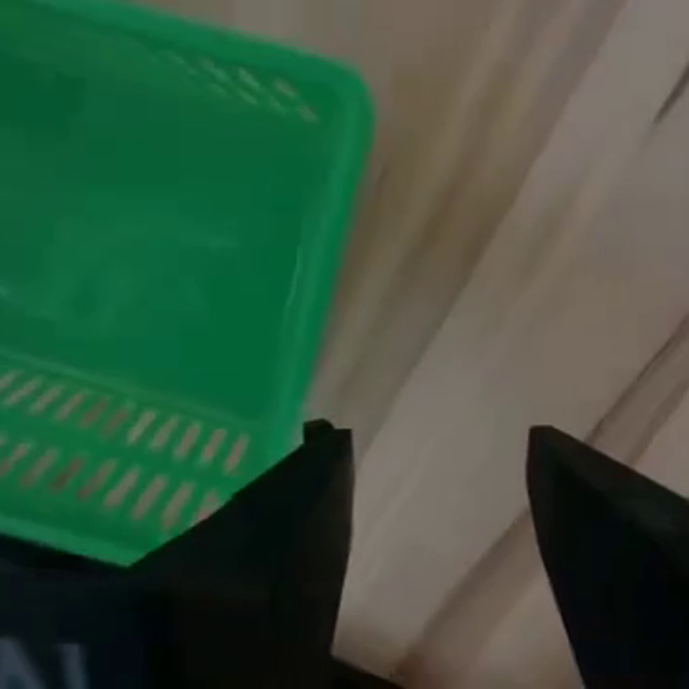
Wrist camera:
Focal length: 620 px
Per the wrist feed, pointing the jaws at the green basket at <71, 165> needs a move up.
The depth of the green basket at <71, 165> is 6.1 inches.
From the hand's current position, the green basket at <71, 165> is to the left.
